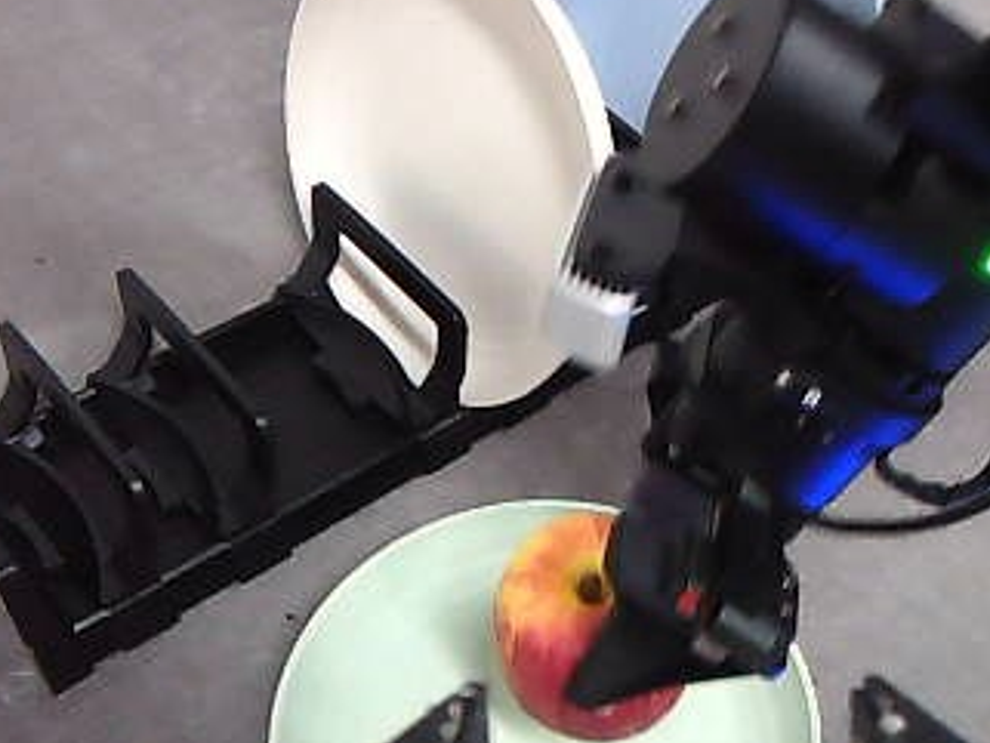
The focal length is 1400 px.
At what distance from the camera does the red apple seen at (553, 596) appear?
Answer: 488mm
